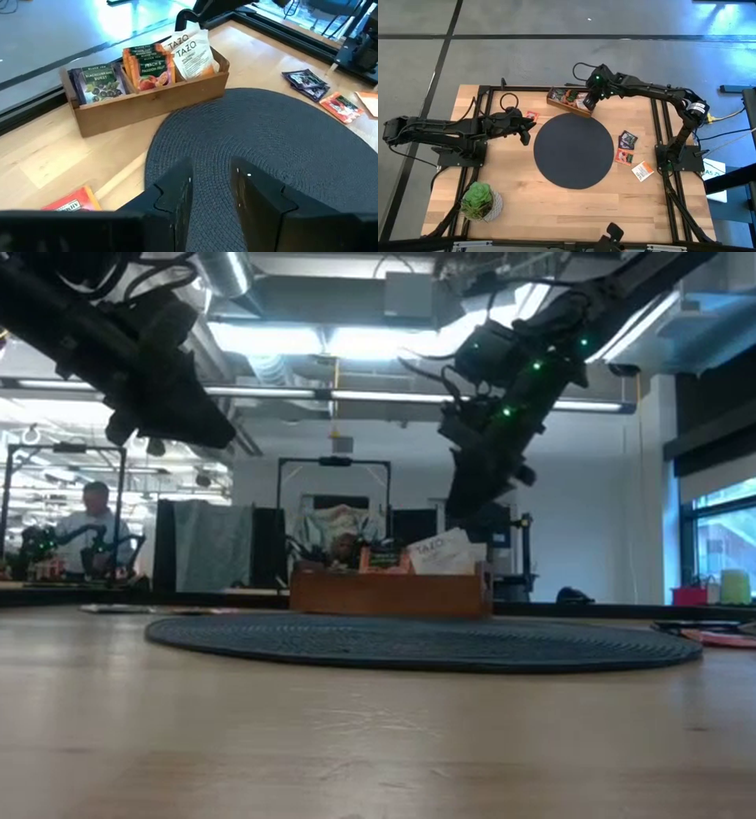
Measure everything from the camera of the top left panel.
the white tea near (190, 52) lateral side relative to the gripper: Left
wrist image vertical delta from the gripper's centerline to the white tea near (190, 52): Up 0.046 m
remaining TCP advance to the white tea near (190, 52): 0.289 m
